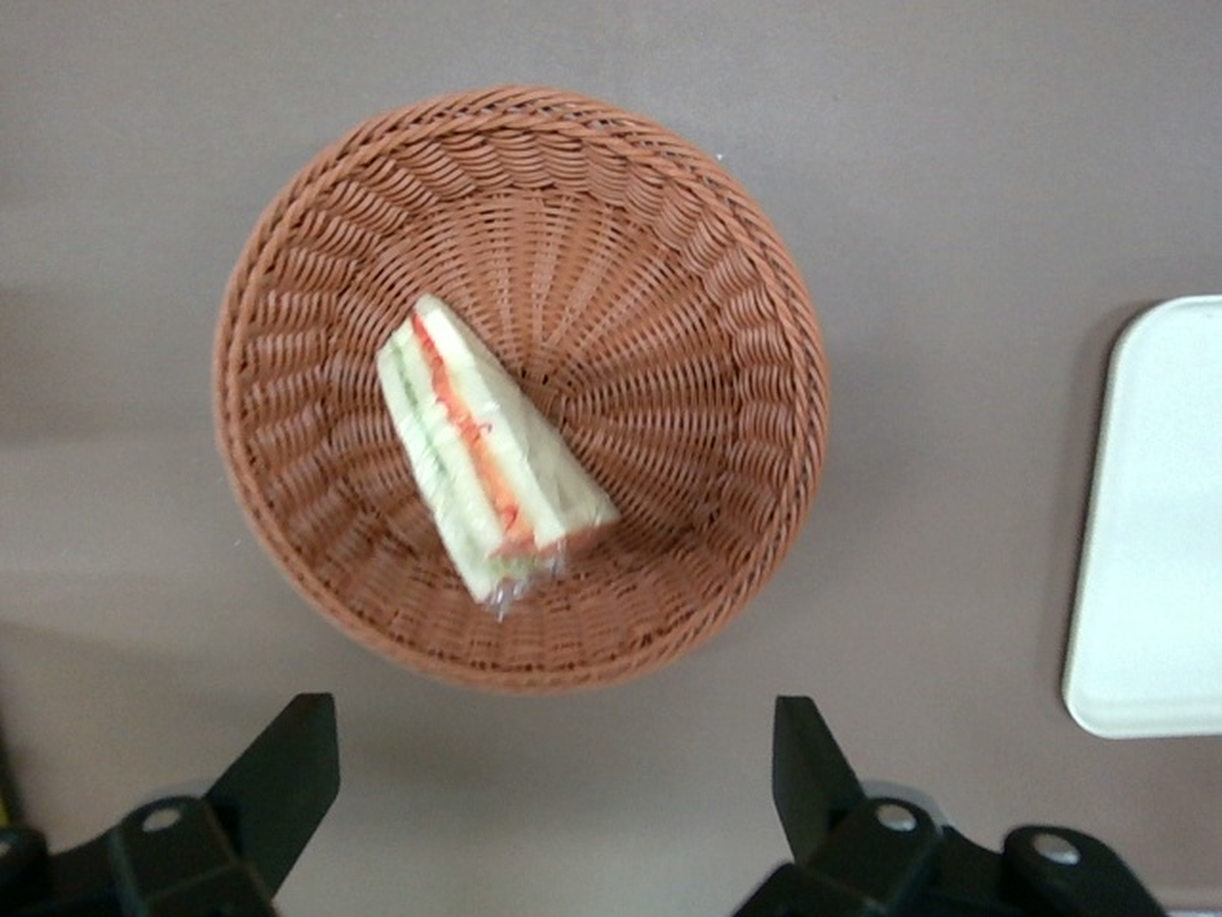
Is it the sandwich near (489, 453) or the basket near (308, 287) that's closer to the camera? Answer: The sandwich.
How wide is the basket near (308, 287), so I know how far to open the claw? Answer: 0.288 metres.
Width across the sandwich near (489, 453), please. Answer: 0.063 metres.
